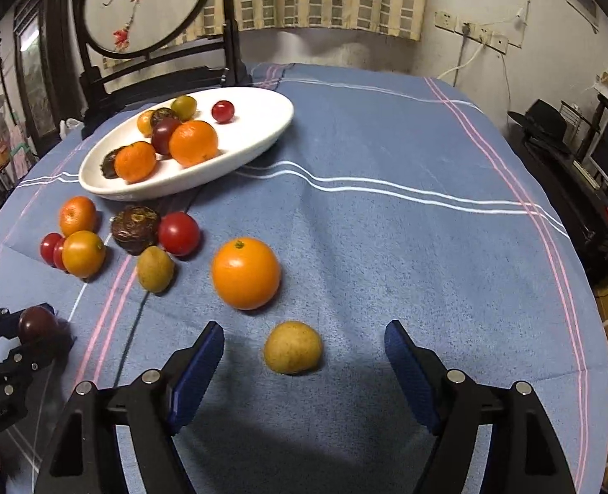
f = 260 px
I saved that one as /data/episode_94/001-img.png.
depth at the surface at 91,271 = 14.5 centimetres
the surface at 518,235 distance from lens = 16.6 centimetres
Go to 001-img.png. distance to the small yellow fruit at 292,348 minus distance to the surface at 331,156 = -13.0 centimetres
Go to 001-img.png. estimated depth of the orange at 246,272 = 12.1 centimetres
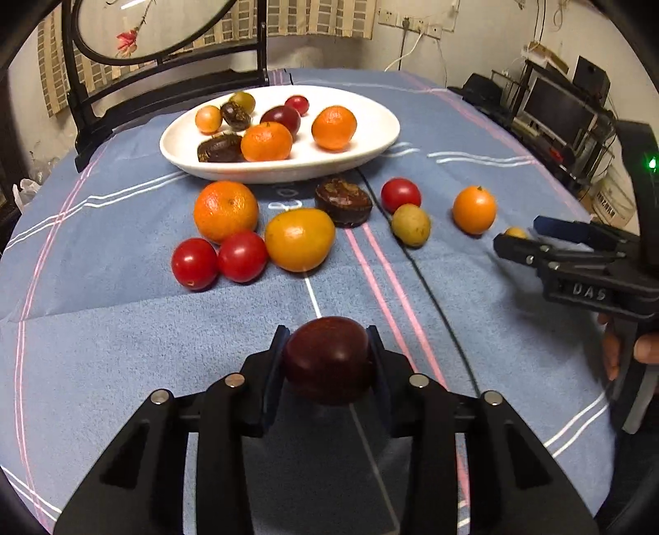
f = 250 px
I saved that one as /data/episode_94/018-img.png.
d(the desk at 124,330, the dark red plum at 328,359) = 13.2 centimetres
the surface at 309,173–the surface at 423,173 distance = 12.2 centimetres
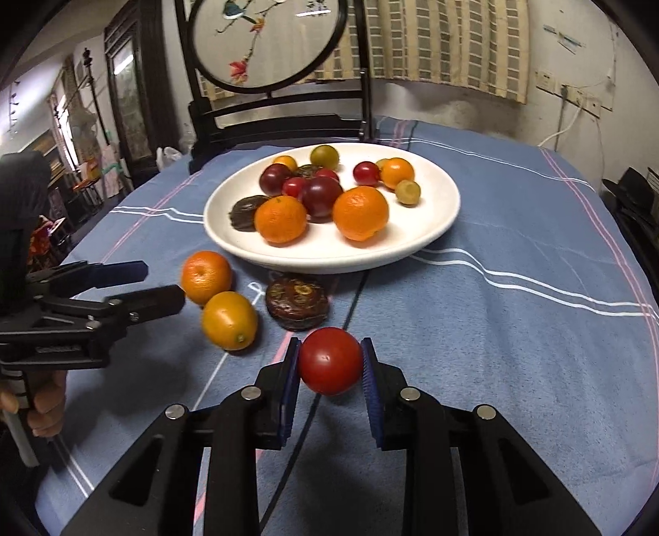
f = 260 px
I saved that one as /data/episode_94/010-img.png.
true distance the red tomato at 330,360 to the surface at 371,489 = 7.6 centimetres
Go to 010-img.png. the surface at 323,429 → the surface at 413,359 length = 6.7 centimetres
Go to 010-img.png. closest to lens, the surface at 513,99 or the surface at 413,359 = the surface at 413,359
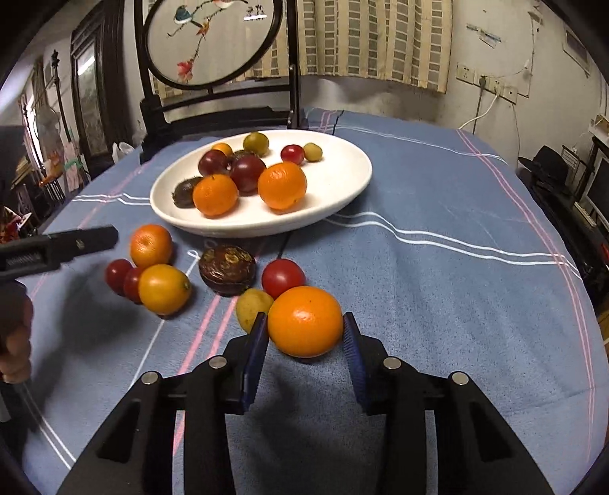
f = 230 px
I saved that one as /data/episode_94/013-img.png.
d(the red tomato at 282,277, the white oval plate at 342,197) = 8.3 centimetres
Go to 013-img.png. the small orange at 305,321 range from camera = 10.7 centimetres
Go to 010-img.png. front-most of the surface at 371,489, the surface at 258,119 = the surface at 371,489
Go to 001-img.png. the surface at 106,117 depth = 39.8 centimetres
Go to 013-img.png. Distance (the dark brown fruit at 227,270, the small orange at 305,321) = 7.5 centimetres
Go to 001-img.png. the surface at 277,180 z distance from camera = 21.3 centimetres
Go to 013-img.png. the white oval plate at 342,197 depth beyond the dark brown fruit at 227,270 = 2.7 centimetres
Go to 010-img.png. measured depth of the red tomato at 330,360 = 9.8 centimetres
